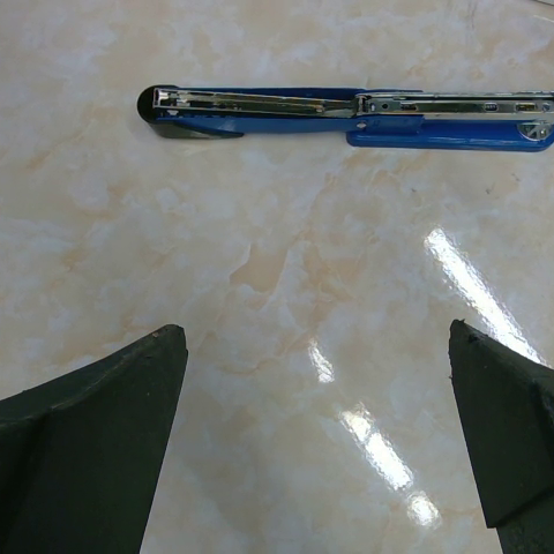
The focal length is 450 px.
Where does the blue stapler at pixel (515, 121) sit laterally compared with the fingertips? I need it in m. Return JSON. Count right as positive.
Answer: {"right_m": 0.14}
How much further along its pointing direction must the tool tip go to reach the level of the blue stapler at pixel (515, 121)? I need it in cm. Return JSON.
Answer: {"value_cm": 20}
